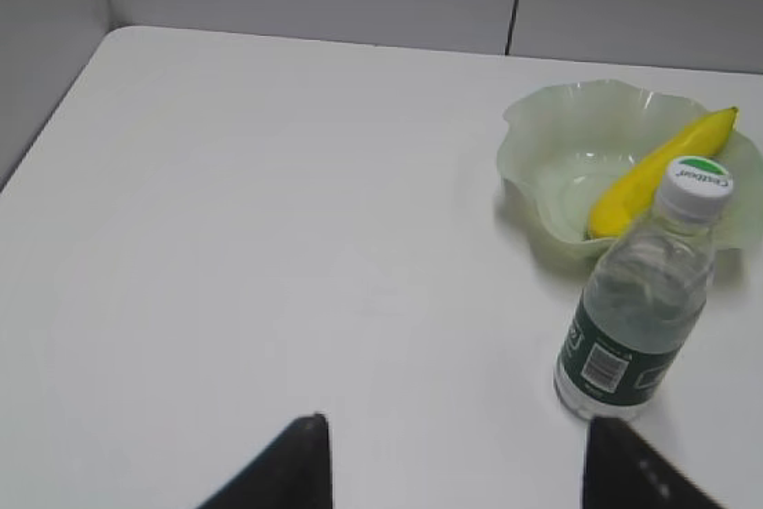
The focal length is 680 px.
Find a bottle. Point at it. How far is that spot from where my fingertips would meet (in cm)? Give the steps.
Where the fingertips would meet: pixel (457, 483), depth ≈ 12.0 cm
Bottle: pixel (642, 301), depth ≈ 33.8 cm
Forward = object depth - fingertip depth = 33.8 - 12.0 = 21.8 cm
Right of the fingertips ≈ 9.7 cm
Down from the fingertips ≈ -2.6 cm
Distance = sqrt(forward^2 + right^2 + down^2) = sqrt(21.8^2 + 9.7^2 + (-2.6)^2) = 24.0 cm
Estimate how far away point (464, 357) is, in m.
0.437
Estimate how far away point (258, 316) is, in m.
0.445
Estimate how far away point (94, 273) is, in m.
0.457
